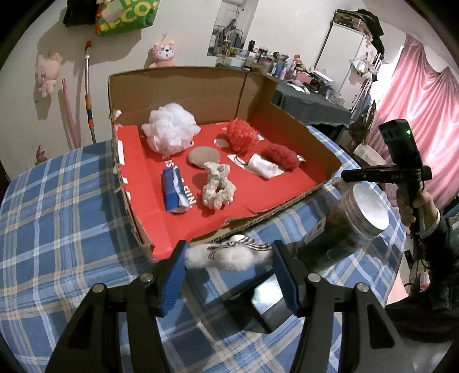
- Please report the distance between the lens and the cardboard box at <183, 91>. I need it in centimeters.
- 28.2 cm
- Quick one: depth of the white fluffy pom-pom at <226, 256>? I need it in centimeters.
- 9.3 cm
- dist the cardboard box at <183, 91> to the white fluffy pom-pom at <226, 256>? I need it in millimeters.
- 315 mm
